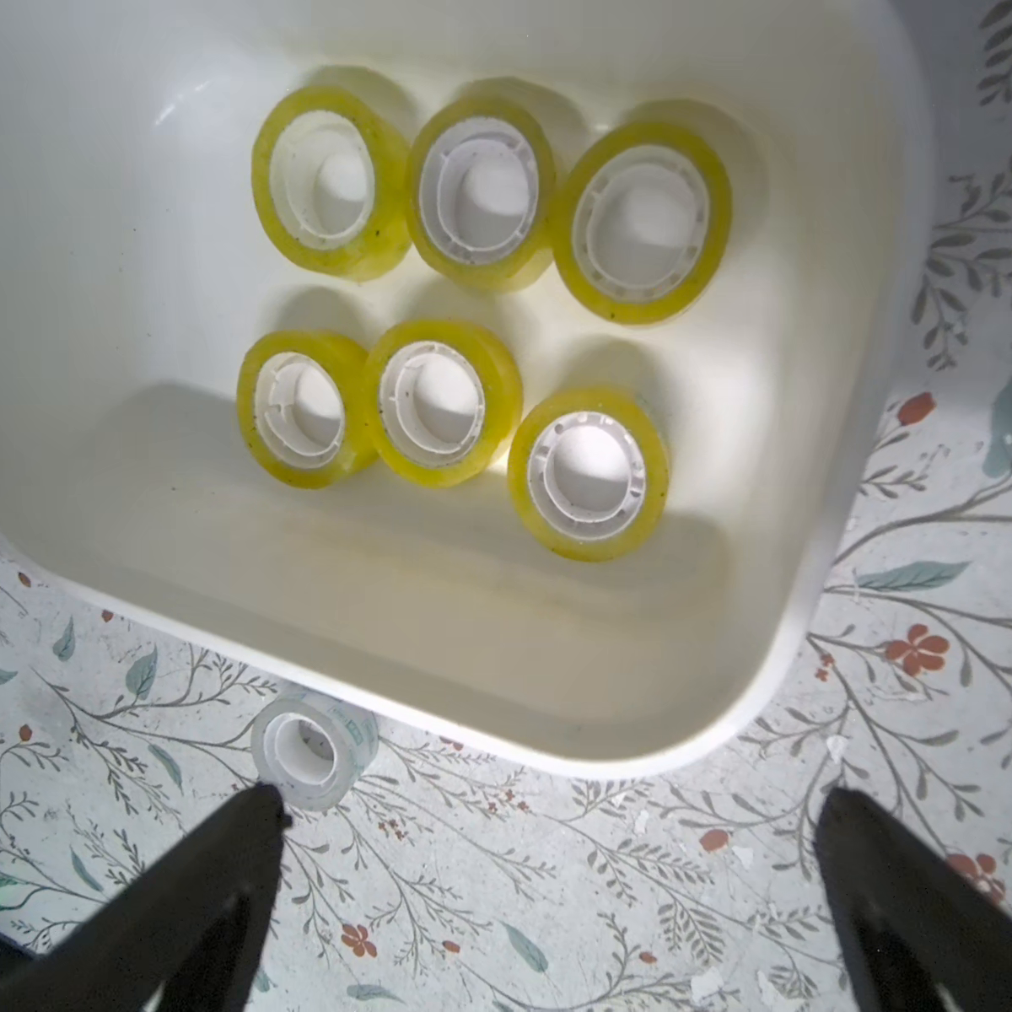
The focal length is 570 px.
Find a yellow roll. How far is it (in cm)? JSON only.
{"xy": [589, 465], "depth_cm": 18.3}
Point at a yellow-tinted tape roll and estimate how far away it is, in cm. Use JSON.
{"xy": [320, 121], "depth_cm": 16.9}
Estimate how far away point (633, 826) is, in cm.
21.2
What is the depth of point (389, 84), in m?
0.173
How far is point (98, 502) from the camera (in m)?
0.192
